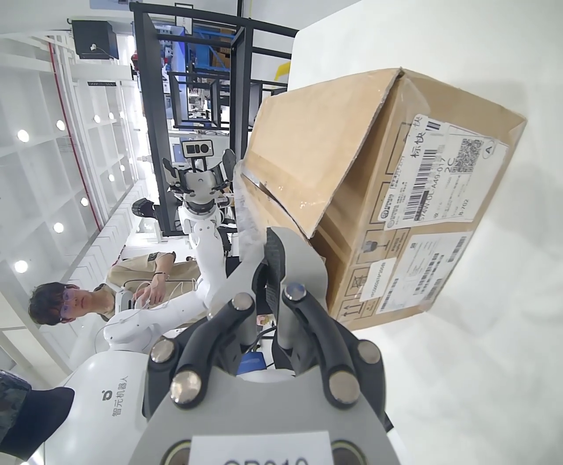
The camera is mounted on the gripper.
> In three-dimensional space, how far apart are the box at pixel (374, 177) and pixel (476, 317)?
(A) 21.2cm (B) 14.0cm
A
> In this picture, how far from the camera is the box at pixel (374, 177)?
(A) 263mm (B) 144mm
B
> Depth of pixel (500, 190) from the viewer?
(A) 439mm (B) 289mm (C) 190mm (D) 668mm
C
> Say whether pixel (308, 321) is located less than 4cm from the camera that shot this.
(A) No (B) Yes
A
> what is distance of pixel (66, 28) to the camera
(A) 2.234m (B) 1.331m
A
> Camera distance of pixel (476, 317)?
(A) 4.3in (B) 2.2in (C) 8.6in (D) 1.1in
C
